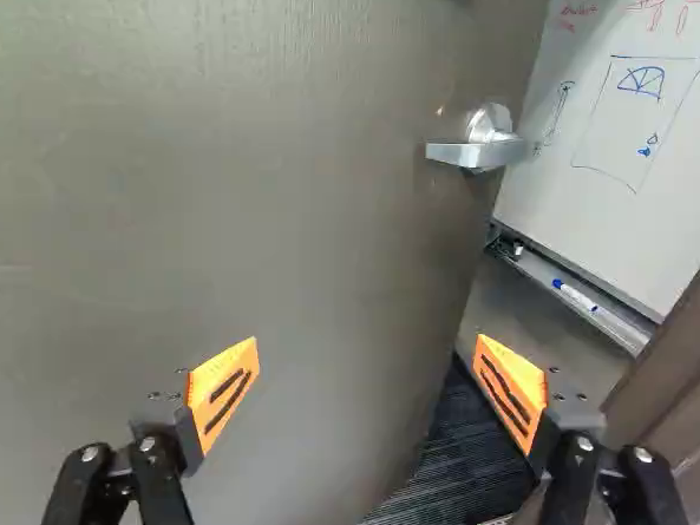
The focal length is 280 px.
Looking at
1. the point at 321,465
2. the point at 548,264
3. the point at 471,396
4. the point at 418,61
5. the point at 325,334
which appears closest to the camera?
the point at 418,61

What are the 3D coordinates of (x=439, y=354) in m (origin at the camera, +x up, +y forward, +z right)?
(-0.200, 0.589, 0.194)

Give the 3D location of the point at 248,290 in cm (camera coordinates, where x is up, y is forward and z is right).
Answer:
(-2.9, 29.0, -10.3)

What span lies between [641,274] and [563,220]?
0.215m

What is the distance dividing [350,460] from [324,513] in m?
0.182

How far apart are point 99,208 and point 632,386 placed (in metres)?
0.542

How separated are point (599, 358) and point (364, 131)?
0.850 m

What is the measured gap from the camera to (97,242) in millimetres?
212

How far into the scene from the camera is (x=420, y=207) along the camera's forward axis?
0.370 meters

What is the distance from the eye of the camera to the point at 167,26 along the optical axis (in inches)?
7.32

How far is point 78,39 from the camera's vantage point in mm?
168

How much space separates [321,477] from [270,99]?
0.641 m

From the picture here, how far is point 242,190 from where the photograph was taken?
0.249 meters

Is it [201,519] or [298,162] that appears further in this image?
[201,519]

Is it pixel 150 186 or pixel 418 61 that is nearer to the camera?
pixel 150 186

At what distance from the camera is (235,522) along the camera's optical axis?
17.78 inches

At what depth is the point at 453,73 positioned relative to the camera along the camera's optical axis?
311 millimetres

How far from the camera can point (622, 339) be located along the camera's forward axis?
546 mm

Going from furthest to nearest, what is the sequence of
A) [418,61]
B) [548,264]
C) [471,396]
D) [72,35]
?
[471,396] → [548,264] → [418,61] → [72,35]

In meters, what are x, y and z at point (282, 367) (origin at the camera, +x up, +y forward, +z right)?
(-0.136, 0.360, -0.087)

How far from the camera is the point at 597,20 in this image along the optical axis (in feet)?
1.930

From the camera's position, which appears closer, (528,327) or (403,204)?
(403,204)

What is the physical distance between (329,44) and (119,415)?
0.390m
